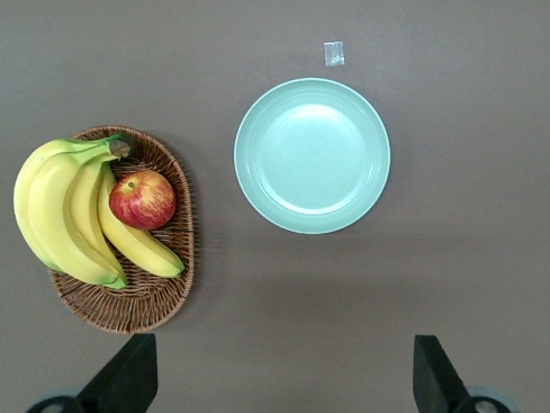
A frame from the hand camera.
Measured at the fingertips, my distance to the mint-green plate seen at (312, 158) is 414 mm.
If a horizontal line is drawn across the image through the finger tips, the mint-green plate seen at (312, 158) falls above it.
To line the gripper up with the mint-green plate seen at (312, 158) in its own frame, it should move 7 mm right and 54 mm up.
